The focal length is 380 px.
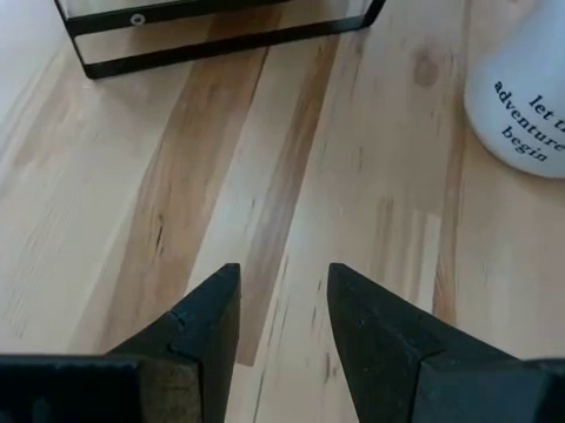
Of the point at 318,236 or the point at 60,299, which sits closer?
the point at 60,299

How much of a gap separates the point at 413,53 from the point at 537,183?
0.12 m

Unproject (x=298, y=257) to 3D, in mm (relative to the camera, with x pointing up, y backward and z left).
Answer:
(-26, -211, -8)

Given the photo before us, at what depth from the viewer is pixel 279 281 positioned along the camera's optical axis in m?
0.20

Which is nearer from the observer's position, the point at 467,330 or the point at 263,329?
the point at 263,329

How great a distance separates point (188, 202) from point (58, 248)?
71 mm

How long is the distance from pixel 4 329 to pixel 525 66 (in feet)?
0.98

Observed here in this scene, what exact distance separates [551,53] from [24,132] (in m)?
0.28

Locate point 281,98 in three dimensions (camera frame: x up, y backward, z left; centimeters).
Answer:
(7.3, -24.6, 0.1)

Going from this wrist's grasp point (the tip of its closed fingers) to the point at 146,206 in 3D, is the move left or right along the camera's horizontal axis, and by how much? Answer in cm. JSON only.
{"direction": "left", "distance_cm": 7.7}

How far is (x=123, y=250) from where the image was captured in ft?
0.64

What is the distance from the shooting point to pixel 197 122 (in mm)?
228

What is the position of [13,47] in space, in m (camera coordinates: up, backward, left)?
(0.102, -0.223, 0.166)

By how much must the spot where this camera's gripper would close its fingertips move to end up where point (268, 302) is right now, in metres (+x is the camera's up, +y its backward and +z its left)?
(-0.028, -0.089, 0.009)

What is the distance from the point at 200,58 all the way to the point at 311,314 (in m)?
0.17

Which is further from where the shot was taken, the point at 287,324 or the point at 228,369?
the point at 287,324

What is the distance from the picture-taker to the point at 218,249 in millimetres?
204

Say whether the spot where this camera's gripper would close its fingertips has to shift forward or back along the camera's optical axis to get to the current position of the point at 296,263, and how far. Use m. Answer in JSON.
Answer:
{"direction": "forward", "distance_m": 0.100}

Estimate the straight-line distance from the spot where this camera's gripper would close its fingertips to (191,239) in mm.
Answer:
106

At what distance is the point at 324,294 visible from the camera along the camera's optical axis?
20.6 centimetres

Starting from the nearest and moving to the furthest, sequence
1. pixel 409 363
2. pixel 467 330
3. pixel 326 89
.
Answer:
pixel 409 363, pixel 467 330, pixel 326 89

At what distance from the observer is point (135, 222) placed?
200mm

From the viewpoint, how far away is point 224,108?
23.5 cm

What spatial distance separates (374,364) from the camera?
0.08m

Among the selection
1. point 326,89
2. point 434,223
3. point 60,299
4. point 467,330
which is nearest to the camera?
point 60,299

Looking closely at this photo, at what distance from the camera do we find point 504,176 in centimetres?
25.7

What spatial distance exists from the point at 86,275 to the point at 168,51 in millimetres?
148
